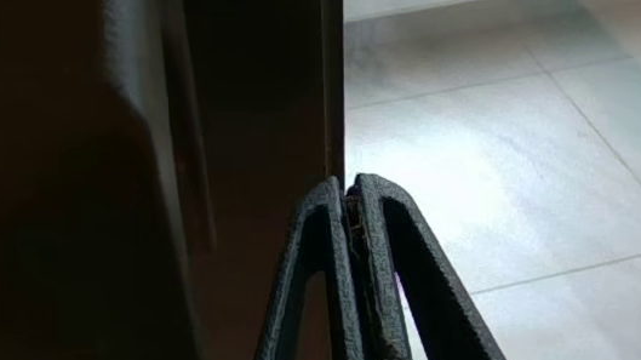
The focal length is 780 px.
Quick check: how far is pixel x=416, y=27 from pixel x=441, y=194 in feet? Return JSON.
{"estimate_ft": 2}
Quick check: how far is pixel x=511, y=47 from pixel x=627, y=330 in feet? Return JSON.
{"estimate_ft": 3}
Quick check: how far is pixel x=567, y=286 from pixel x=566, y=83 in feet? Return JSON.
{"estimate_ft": 2}
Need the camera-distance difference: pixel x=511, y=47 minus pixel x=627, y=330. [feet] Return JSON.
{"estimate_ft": 2}
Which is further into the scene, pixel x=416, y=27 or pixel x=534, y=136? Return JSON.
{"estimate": "pixel x=416, y=27"}
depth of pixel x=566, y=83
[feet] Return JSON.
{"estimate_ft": 6}
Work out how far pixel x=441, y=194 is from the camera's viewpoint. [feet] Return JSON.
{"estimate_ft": 5}
